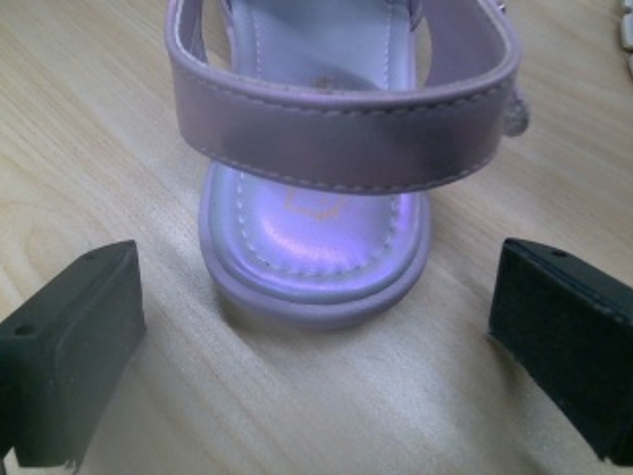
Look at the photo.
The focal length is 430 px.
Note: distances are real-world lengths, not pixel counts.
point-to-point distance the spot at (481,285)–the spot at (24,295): 11.3 centimetres
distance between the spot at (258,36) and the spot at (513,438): 12.4 centimetres
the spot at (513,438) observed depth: 9.4 centimetres
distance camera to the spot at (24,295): 9.9 centimetres
